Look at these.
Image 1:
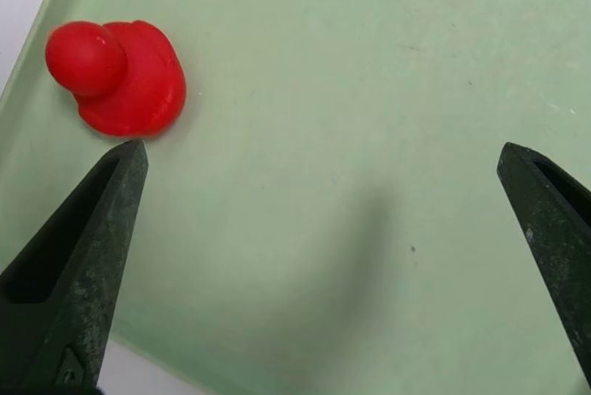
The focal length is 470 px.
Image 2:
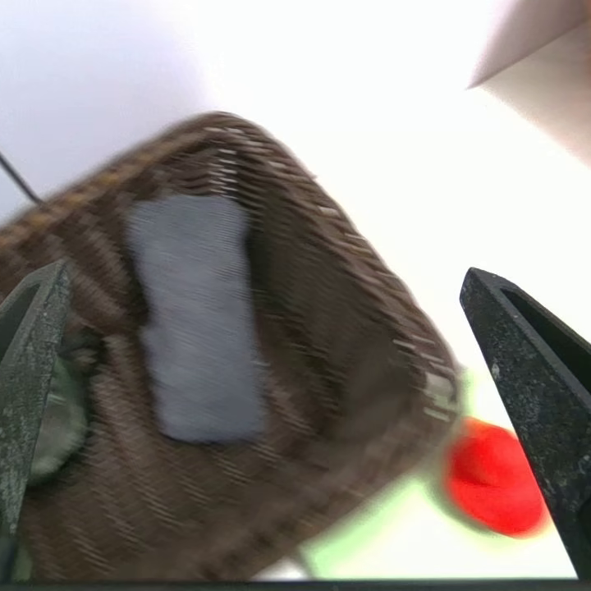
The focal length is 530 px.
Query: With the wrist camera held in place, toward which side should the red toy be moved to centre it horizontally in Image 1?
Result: right
